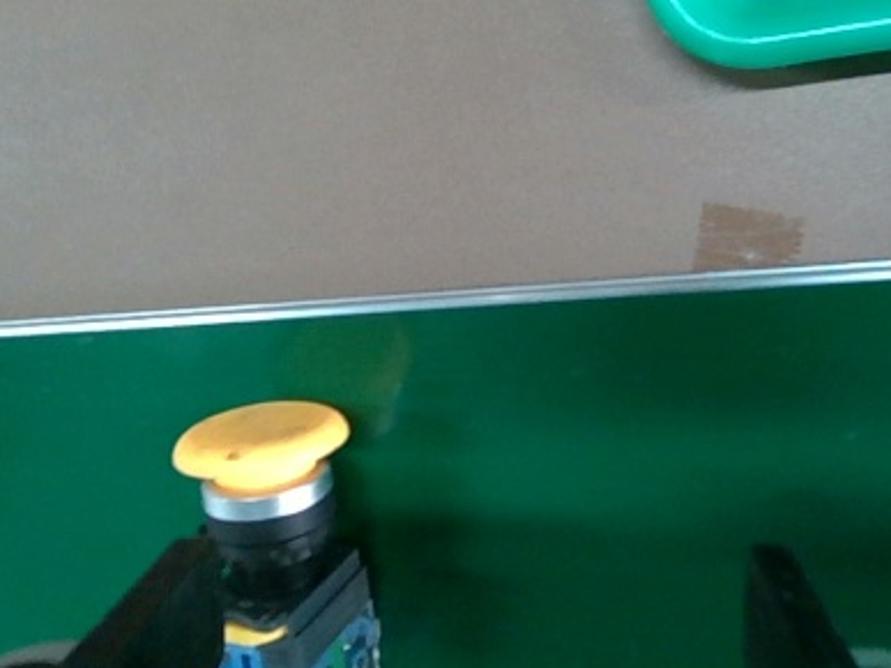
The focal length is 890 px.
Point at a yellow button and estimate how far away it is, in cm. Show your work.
Position in the image: (256, 448)
Edges: (176, 465), (348, 431)
Apparent size = √((348 - 176)² + (465 - 431)²) = 175 px
True size ≈ 3.8 cm
Distance = focal length · true size / apparent size = 890 · 3.8 / 175 = 19.3 cm
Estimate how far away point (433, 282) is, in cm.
28.8
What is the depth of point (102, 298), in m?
0.33
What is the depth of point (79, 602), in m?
0.25
